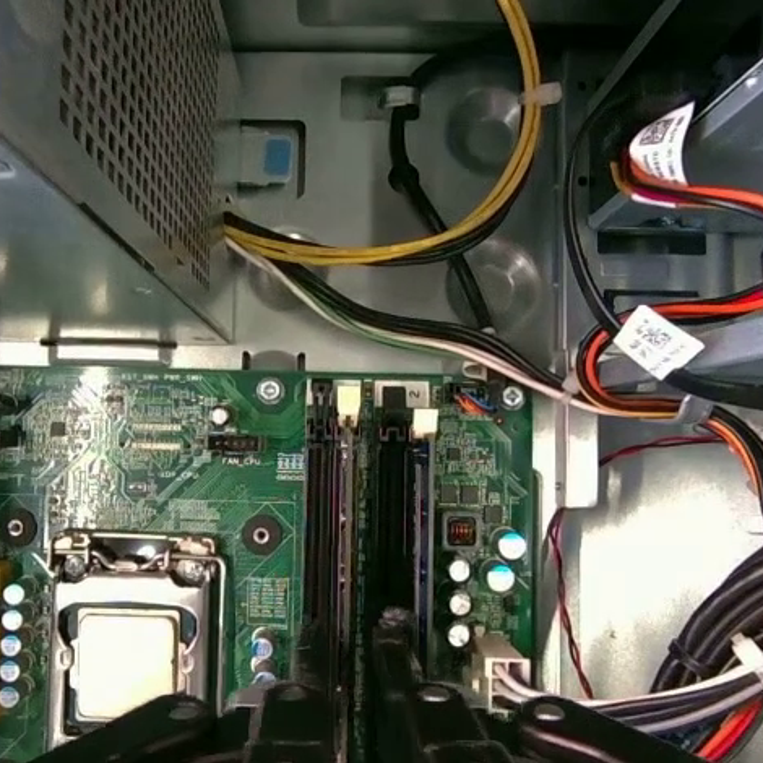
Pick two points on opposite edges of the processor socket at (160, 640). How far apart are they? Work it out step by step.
Real span ≈ 4.9 cm
Edges: (53, 639), (222, 641)
Span in pixels = √((222 - 53)² + (641 - 639)²) = 169 px
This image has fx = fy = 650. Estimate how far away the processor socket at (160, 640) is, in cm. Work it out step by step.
Depth = focal length · real span / span in pixels = 650 · 4.9 / 169 = 18.8 cm
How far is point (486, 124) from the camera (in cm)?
20.9
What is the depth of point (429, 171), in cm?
20.9
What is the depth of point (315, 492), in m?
0.17
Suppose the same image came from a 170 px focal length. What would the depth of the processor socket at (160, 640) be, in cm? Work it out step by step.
Depth = focal length · real span / span in pixels = 170 · 4.9 / 169 = 4.9 cm
